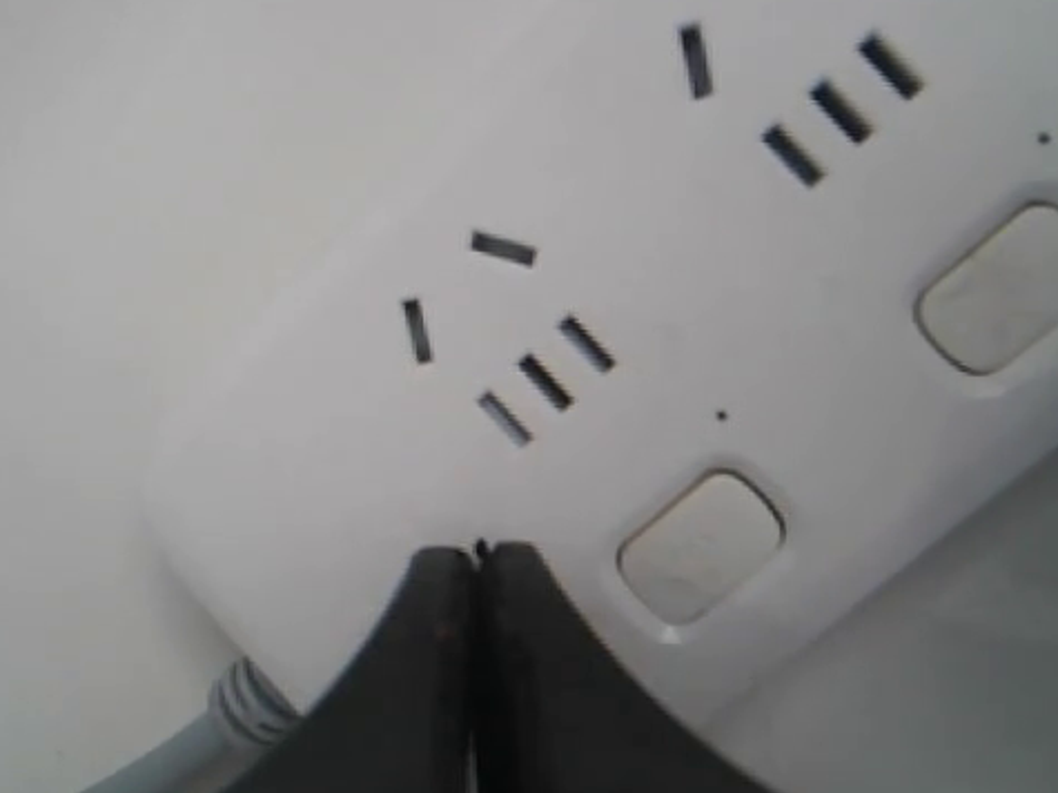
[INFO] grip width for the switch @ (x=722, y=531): 1 cm
